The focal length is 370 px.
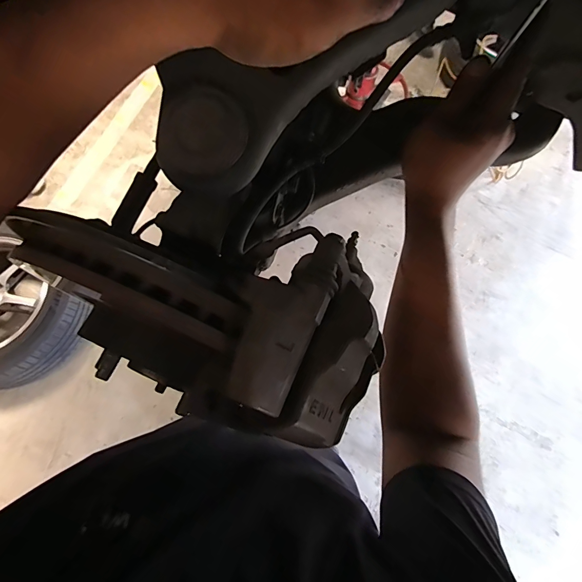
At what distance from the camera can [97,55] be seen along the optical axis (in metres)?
0.17

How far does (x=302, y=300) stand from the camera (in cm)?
21.7

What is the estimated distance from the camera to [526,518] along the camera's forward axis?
133.1 centimetres

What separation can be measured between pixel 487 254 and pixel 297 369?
1.82 metres

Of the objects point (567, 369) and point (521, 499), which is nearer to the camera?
point (521, 499)

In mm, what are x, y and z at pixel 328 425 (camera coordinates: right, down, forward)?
(25, 91, 247)

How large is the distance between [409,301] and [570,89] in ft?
0.79

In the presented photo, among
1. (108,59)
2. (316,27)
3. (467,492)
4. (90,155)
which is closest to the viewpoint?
(316,27)

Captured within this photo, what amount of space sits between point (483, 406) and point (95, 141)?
7.609 ft

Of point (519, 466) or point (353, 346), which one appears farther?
point (519, 466)

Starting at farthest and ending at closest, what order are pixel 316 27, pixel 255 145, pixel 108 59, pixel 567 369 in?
pixel 567 369
pixel 255 145
pixel 108 59
pixel 316 27

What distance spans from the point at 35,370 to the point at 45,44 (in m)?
1.64

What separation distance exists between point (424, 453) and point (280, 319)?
24.8 cm

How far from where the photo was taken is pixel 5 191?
0.706 ft

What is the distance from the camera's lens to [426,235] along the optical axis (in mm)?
350

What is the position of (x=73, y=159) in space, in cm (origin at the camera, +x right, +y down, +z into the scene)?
(-117.9, -71.4, 198.4)

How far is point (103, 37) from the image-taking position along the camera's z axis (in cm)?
16.6

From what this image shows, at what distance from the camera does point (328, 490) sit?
0.30 meters

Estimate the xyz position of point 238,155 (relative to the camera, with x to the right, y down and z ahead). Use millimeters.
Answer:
(-34, -86, 234)

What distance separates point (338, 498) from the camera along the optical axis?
294 millimetres

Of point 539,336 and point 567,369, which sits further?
point 539,336

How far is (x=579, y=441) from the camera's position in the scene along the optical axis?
145.8 centimetres

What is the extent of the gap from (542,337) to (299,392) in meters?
1.88
